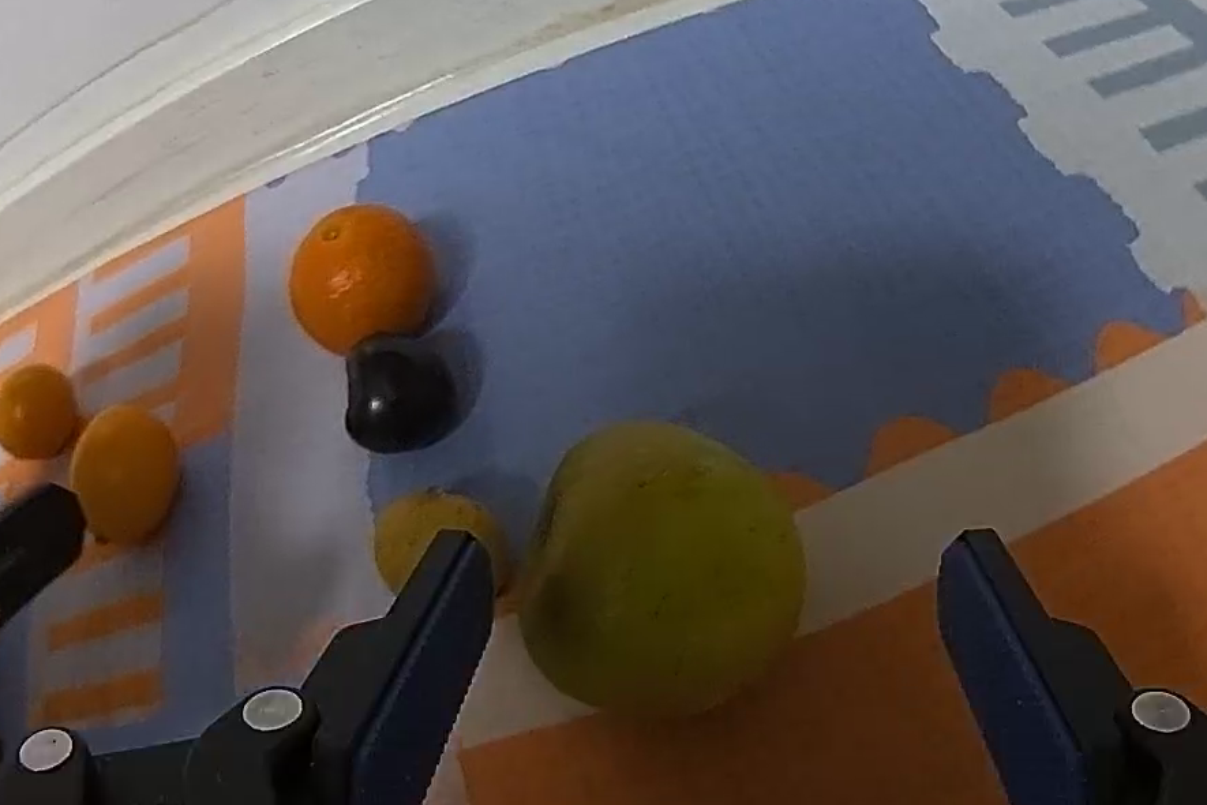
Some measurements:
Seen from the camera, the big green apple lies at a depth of twelve centimetres.
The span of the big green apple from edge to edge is four centimetres.
